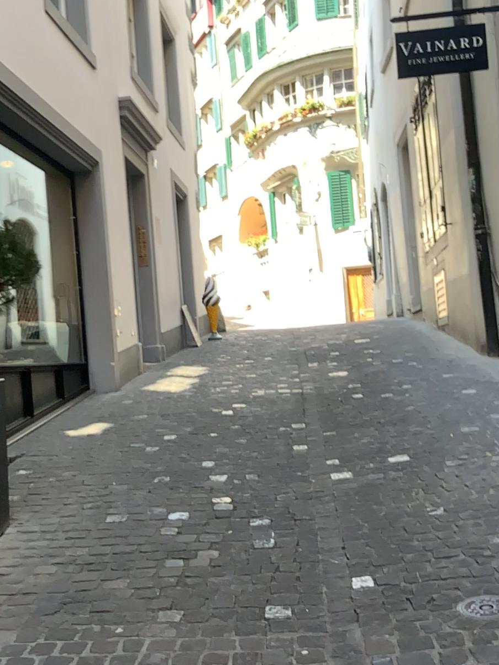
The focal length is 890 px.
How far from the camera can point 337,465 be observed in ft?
16.0

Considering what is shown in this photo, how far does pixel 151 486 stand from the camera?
472 cm

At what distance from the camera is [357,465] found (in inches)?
190

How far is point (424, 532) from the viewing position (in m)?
3.72

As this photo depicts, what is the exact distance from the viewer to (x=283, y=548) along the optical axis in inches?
145

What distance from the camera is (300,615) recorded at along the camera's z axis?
9.94ft

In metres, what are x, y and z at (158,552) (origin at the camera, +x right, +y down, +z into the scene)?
(-0.38, 0.92, 3.72)

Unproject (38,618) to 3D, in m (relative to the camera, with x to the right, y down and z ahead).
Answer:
(-0.74, 1.01, 3.10)

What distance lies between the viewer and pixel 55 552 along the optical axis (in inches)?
149

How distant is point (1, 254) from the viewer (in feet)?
12.9

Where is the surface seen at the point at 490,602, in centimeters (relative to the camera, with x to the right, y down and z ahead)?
(79, 89, 295)

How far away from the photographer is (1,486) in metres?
4.06
